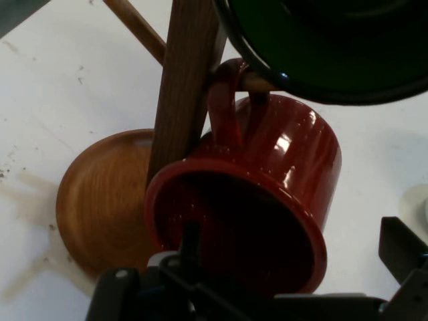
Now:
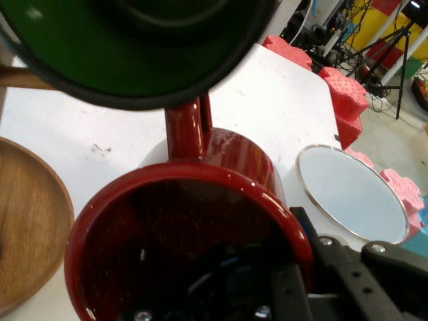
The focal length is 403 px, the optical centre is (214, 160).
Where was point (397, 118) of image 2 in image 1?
out of view
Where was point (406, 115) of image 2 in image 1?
out of view
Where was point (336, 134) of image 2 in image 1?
out of view
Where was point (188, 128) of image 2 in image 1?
moved
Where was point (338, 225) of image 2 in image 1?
out of view
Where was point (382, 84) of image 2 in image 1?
out of view
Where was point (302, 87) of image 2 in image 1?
out of view
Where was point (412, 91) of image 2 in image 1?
out of view
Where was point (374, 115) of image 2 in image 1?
out of view
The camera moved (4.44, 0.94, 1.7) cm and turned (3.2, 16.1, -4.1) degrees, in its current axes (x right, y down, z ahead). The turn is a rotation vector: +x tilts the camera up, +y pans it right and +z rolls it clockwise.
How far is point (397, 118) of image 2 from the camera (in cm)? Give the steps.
Match in image 1: out of view, so can't triangulate
Depth by eye: about 245.6 cm
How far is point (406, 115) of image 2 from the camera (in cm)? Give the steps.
Match in image 1: out of view, so can't triangulate
Depth by eye: about 257.7 cm
